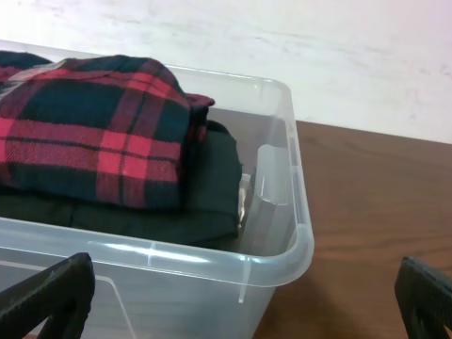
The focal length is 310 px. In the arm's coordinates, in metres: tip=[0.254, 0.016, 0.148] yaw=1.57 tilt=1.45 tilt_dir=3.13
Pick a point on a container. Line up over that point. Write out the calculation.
Container: pixel (177, 291)
Spot straight below the gripper: below the picture
Gap right in the picture ≈ -0.031 m
Gap up in the picture ≈ 0.042 m
Picture right, in the arm's axes = (cos(yaw), sin(yaw)) = (cos(1.57), sin(1.57)) = (0.001, 1.000)
Picture up, in the arm's axes = (-sin(yaw), cos(yaw)) = (-1.000, 0.001)
Move = gap right × picture right + gap up × picture up = -0.031 × (0.001, 1.000) + 0.042 × (-1.000, 0.001) = (-0.042, -0.031) m
Goal = tip + move = (0.254, 0.016) + (-0.042, -0.031) = (0.212, -0.015) m
Length of the move = √((-0.042)² + (-0.031)²) = 0.052 m
Lined up to begin with (within 0.02 m)? 0.052 ≥ 0.02, so no
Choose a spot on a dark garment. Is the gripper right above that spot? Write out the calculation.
Dark garment: pixel (201, 226)
Spot straight below the gripper: below the picture
Gap right in the picture ≈ -0.024 m
Gap up in the picture ≈ 0.092 m
Picture right, in the arm's axes = (cos(yaw), sin(yaw)) = (cos(1.57), sin(1.57)) = (0.001, 1.000)
Picture up, in the arm's axes = (-sin(yaw), cos(yaw)) = (-1.000, 0.001)
Move = gap right × picture right + gap up × picture up = -0.024 × (0.001, 1.000) + 0.092 × (-1.000, 0.001) = (-0.092, -0.024) m
Goal = tip + move = (0.254, 0.016) + (-0.092, -0.024) = (0.162, -0.008) m
Length of the move = √((-0.092)² + (-0.024)²) = 0.095 m
Lined up (within 0.02 m)? 0.095 ≥ 0.02, so no
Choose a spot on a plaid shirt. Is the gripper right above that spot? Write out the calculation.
Plaid shirt: pixel (88, 130)
Spot straight below the gripper: below the picture
Gap right in the picture ≈ -0.096 m
Gap up in the picture ≈ 0.108 m
Picture right, in the arm's axes = (cos(yaw), sin(yaw)) = (cos(1.57), sin(1.57)) = (0.001, 1.000)
Picture up, in the arm's axes = (-sin(yaw), cos(yaw)) = (-1.000, 0.001)
Move = gap right × picture right + gap up × picture up = -0.096 × (0.001, 1.000) + 0.108 × (-1.000, 0.001) = (-0.108, -0.096) m
Goal = tip + move = (0.254, 0.016) + (-0.108, -0.096) = (0.146, -0.080) m
Length of the move = √((-0.108)² + (-0.096)²) = 0.144 m
Lined up (within 0.02 m)? 0.144 ≥ 0.02, so no
